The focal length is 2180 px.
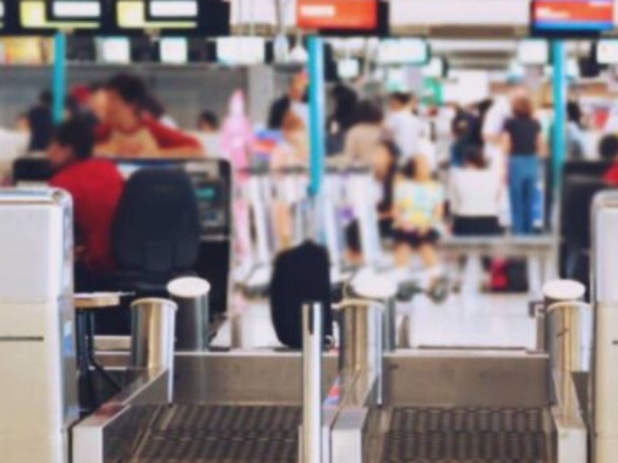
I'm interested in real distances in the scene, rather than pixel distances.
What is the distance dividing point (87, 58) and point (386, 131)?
5.57 m

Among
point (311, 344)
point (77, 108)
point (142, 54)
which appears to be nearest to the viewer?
point (311, 344)

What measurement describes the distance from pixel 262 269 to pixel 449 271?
6.90 ft

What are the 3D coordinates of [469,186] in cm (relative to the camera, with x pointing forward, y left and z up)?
(2091, -155, 43)

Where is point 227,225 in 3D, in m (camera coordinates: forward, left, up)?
(15.45, 0.58, 0.04)

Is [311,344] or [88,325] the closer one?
[311,344]

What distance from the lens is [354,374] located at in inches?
363

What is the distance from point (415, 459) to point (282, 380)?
5.96 ft

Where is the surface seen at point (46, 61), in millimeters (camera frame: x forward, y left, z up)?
(25650, 3073, 1998)

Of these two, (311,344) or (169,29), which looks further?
(169,29)

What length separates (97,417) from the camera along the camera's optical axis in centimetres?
758

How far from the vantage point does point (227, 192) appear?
15.6 meters

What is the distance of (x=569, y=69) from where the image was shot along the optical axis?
914 inches

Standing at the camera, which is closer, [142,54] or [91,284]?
[91,284]

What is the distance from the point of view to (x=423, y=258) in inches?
851

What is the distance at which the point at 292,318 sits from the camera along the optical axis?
430 inches

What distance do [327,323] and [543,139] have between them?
16.1 meters

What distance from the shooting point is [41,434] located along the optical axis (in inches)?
282

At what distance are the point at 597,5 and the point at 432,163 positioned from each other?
643cm

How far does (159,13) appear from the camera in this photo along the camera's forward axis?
18.5 meters

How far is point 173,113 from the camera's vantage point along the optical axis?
3305cm

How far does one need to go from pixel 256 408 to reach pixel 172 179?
3.43 meters

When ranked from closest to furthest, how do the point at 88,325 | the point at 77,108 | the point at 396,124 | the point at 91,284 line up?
the point at 88,325
the point at 91,284
the point at 77,108
the point at 396,124
